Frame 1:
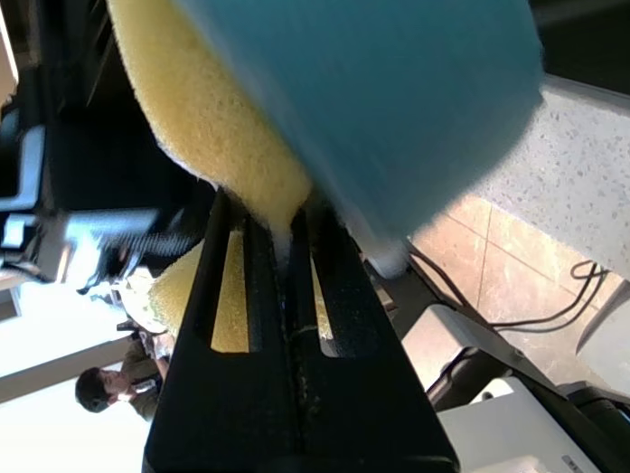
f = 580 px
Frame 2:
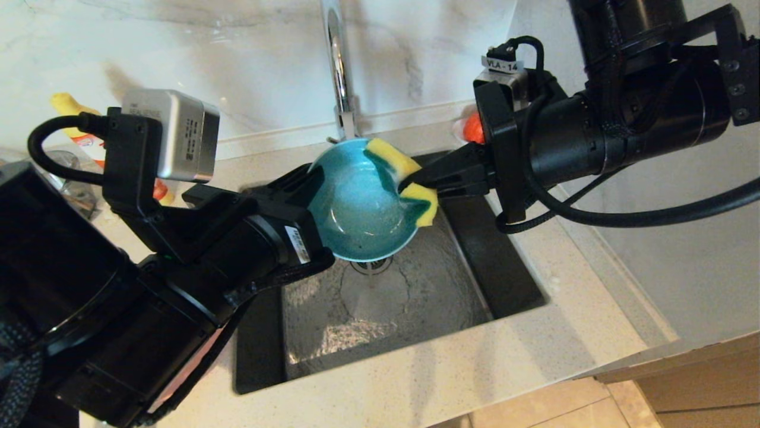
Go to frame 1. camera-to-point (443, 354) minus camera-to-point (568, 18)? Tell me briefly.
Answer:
Around 4 in, I think.
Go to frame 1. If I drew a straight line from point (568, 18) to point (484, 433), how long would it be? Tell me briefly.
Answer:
About 13 in, straight-line.
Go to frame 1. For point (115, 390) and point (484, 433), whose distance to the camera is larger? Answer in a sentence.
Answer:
The farther one is point (115, 390).
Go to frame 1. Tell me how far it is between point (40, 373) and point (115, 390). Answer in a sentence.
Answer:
I get 51 in.
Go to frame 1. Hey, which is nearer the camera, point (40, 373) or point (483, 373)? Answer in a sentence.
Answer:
Point (483, 373) is in front.
